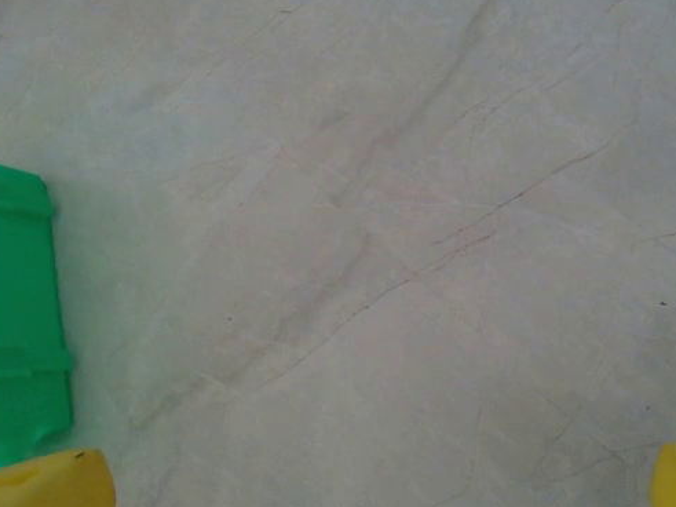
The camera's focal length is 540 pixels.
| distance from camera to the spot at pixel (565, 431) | 156mm |
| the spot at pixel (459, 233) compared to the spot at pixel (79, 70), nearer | the spot at pixel (459, 233) |
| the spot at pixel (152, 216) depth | 273mm |
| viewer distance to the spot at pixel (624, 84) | 162mm |
